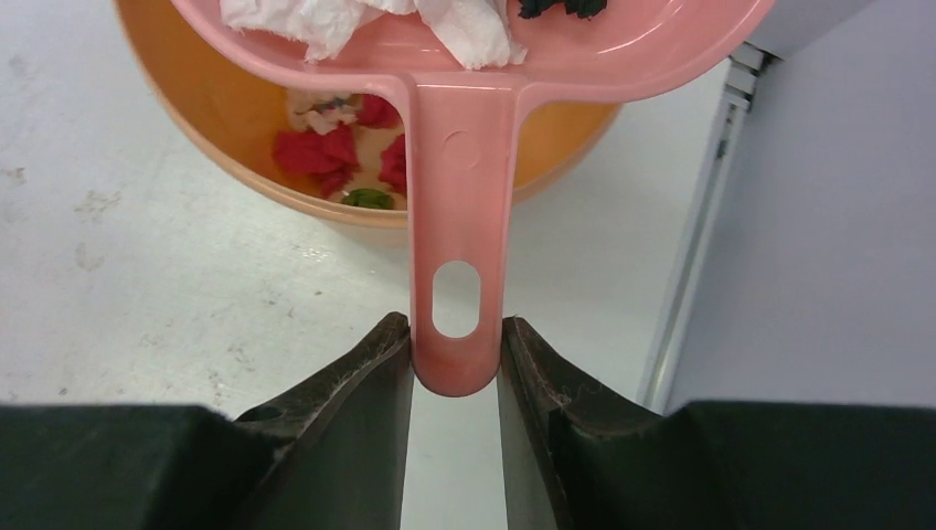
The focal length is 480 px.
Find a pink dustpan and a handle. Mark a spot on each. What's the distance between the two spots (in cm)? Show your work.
Pink dustpan: pixel (621, 55), depth ≈ 12.8 cm
Handle: pixel (463, 127), depth ≈ 11.6 cm
Difference across the image ≈ 4.9 cm
Depth difference = 12.8 - 11.6 = 1.2 cm
Total distance = sqrt(difference across the image^2 + depth difference^2) = sqrt(4.9^2 + 1.2^2) = 5.0 cm
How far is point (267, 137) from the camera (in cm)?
36.3
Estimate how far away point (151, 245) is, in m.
0.411
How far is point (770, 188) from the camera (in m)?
0.430
